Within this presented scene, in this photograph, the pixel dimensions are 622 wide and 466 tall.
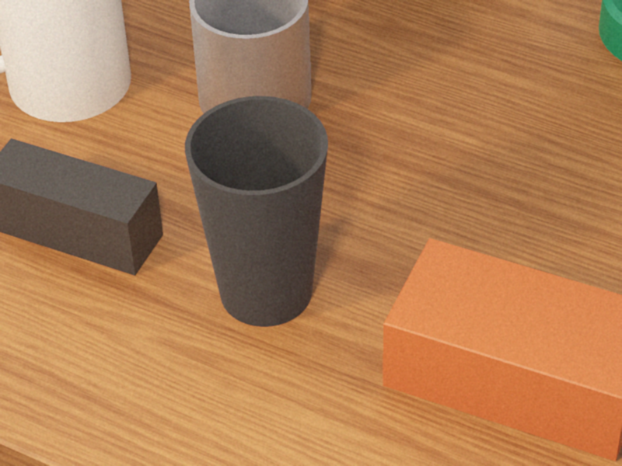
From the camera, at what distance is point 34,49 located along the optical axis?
1.035 metres

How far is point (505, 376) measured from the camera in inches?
34.54

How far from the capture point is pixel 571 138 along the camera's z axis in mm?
1054

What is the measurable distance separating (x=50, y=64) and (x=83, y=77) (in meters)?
0.023

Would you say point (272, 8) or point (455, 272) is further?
point (272, 8)

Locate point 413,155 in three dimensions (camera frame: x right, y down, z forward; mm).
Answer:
(61, -47, 1047)

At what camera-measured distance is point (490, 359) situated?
873mm

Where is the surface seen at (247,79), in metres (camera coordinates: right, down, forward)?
(-0.038, -0.091, 1.031)

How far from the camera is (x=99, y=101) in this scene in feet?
3.520

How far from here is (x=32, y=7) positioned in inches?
39.81

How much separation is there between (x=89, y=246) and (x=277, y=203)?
0.156 m

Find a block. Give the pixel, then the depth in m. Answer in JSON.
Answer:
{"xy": [78, 206], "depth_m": 0.964}

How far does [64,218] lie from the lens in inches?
38.42

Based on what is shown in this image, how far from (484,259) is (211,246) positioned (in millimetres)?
144

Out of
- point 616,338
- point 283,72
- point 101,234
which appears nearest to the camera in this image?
point 616,338

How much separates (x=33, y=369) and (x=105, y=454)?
72mm

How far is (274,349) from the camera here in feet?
3.104

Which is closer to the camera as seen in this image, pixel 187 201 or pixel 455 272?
pixel 455 272
